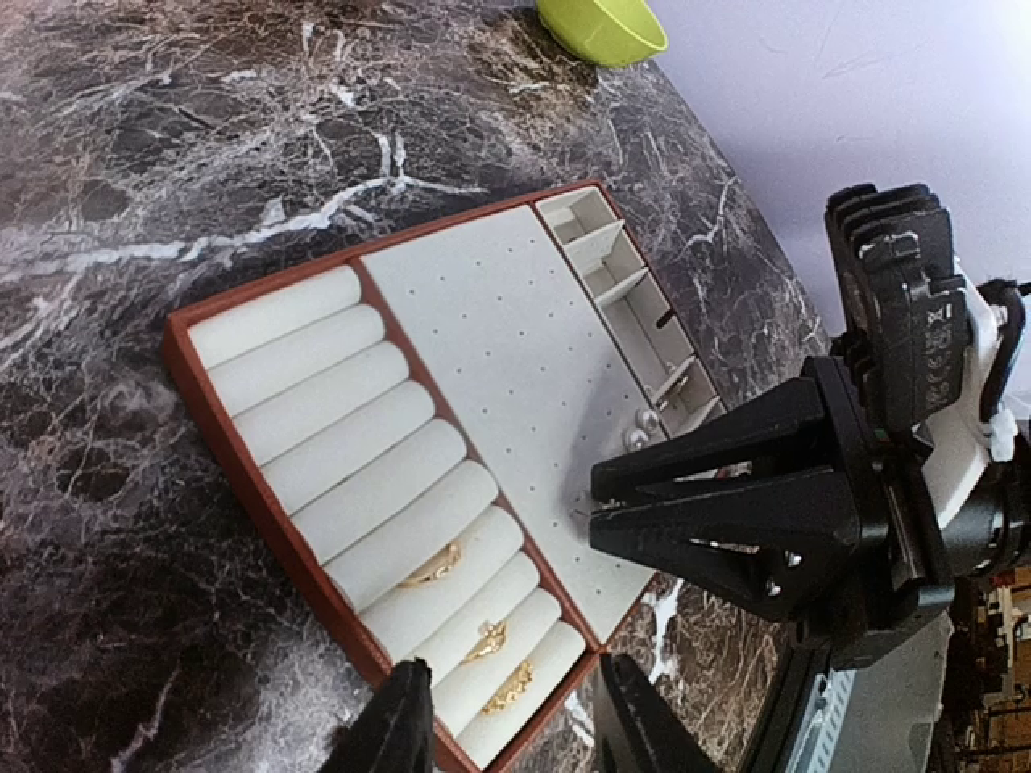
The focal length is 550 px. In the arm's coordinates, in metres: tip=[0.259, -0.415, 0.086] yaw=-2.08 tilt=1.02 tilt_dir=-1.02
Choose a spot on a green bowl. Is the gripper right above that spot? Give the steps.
Green bowl: pixel (614, 33)
Spot straight below the gripper: (367, 657)
Offset right in the picture ≈ 0.109 m
Offset up in the picture ≈ 0.352 m
Picture right, in the arm's axes = (cos(yaw), sin(yaw)) = (cos(-2.08), sin(-2.08)) = (-0.487, -0.873)
Picture up, in the arm's axes = (-sin(yaw), cos(yaw)) = (0.873, -0.487)
Move = offset right · picture right + offset up · picture up = 0.109 · (-0.487, -0.873) + 0.352 · (0.873, -0.487) = (0.254, -0.267) m
New position = tip + move = (0.259, -0.415) + (0.254, -0.267) = (0.513, -0.682) m
Distance to move = √(0.254² + (-0.267)²) = 0.369 m
Lined up (within 0.02 m)? 0.369 ≥ 0.02, so no
